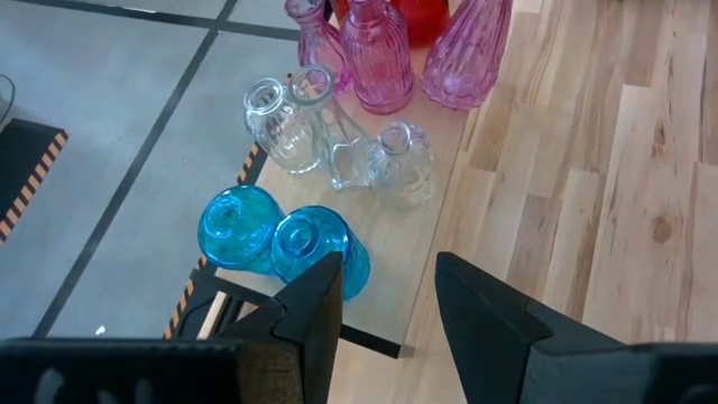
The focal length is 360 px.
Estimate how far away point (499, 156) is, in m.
0.501
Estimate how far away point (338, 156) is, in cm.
34.6
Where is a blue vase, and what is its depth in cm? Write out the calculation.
Pixel: (242, 214)
Opposite edges: (232, 268), (247, 185)
Apparent span = √((247 - 232)² + (268 - 185)²) = 84 px
Physical span ≈ 6.6 cm
Distance from the camera = focal length · physical span / apparent span = 360 · 6.6 / 84 = 28.3 cm
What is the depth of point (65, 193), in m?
1.780
